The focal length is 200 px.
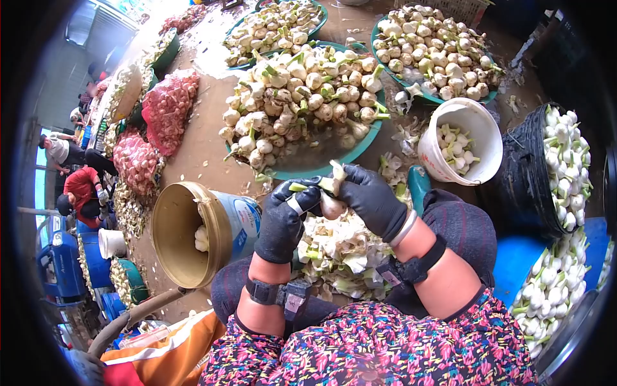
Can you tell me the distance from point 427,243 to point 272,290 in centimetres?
22.8

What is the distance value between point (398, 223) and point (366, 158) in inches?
22.35

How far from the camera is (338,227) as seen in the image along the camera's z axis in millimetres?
520

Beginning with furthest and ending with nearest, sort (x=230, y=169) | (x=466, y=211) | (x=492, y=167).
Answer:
(x=230, y=169)
(x=492, y=167)
(x=466, y=211)

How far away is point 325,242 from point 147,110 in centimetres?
128.6

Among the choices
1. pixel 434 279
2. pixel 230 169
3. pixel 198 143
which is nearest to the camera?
pixel 434 279

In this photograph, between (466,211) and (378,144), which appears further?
(378,144)

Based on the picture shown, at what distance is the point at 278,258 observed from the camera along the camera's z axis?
272 millimetres

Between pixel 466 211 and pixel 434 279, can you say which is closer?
pixel 434 279

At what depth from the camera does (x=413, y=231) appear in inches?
8.87

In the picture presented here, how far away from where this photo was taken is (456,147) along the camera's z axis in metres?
0.578

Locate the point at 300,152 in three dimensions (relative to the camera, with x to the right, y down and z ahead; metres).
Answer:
(-0.061, -0.130, 0.638)

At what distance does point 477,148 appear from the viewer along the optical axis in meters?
0.539

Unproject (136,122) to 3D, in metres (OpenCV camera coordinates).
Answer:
(-1.595, -0.610, 1.082)

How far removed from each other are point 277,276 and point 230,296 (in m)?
0.130

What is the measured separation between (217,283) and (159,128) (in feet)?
3.849

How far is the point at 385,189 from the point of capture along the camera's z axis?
9.80 inches

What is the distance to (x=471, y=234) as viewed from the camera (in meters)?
0.225

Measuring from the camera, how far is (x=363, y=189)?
254 millimetres

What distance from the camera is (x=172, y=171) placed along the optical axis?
1001 mm

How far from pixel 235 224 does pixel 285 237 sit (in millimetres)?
348

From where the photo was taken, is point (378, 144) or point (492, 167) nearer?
point (492, 167)

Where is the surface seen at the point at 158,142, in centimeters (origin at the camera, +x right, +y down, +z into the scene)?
(-107.5, -33.1, 97.2)
